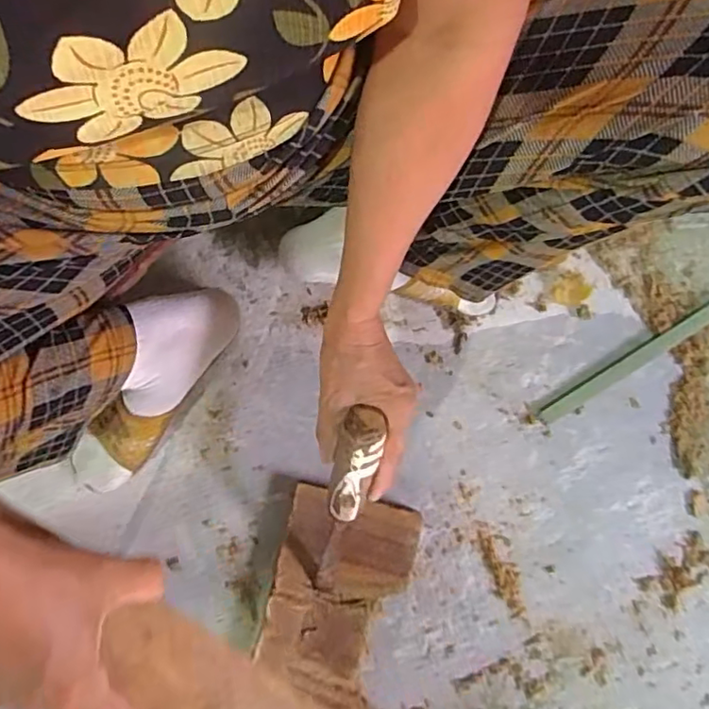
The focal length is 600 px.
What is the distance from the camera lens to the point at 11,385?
0.406m

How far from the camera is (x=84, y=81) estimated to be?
0.715ft

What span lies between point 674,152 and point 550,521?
40.1 centimetres

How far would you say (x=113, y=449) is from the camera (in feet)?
1.869

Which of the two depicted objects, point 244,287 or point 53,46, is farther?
point 244,287

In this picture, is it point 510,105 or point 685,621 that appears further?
point 685,621

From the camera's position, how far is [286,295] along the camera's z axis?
63.2 cm

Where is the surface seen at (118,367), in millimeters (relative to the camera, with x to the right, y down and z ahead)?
(-185, 7, 465)

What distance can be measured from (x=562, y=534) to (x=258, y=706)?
35.7 cm

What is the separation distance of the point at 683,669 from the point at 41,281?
0.652 meters

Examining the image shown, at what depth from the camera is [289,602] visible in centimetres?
58.8

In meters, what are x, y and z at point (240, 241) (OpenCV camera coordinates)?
(-0.124, -0.126, 0.630)

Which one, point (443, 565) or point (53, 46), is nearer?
point (53, 46)

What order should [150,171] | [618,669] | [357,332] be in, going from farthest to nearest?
1. [618,669]
2. [357,332]
3. [150,171]

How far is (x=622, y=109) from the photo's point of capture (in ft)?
1.087

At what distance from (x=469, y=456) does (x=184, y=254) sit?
364mm

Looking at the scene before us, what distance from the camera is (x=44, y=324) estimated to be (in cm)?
40.9

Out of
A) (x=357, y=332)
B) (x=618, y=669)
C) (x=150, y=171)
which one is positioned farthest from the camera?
(x=618, y=669)

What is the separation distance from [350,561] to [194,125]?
435 millimetres

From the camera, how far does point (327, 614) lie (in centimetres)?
58.7

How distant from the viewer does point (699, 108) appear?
0.318 meters

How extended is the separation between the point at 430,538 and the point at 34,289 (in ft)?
1.416

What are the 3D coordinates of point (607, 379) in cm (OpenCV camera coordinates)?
(26.3, 2.1, 64.4)
